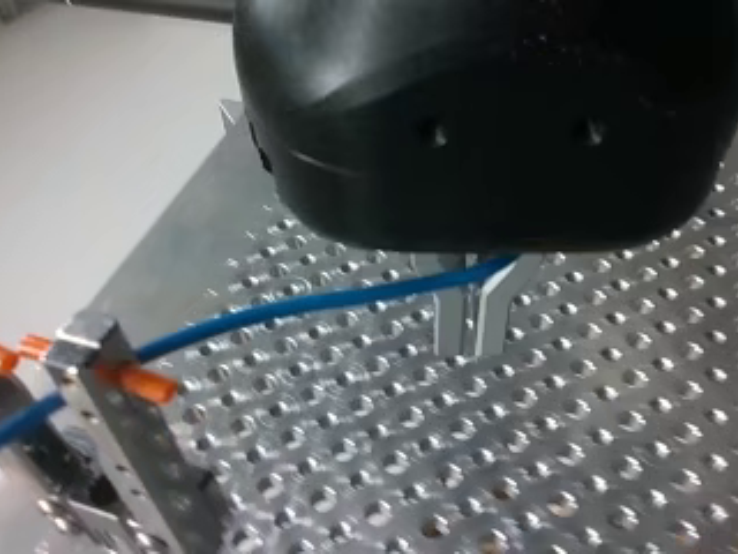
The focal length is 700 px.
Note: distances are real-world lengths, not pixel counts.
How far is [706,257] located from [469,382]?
0.428 feet

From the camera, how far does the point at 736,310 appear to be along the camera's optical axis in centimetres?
29.0

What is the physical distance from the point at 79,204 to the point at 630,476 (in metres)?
1.24

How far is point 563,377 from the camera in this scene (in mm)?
273

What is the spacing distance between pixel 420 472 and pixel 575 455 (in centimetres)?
5.7

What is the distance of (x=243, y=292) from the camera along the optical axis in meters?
0.32

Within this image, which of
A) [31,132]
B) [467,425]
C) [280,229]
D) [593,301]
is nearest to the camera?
[467,425]

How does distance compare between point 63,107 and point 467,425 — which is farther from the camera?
point 63,107

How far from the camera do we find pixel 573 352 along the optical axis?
0.922 feet

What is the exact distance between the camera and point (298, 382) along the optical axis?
281 mm

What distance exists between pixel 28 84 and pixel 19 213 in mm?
450

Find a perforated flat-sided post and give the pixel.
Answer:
(132, 444)

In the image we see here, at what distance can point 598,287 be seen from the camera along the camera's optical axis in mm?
305

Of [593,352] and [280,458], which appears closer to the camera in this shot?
[280,458]

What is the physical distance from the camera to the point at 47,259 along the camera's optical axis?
121.5cm

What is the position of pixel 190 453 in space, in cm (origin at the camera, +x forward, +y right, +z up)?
(26.2, -6.6, -6.5)

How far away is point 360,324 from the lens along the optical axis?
0.979 ft

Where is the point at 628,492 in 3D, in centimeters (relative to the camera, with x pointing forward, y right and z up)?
(23.8, 9.0, -7.5)
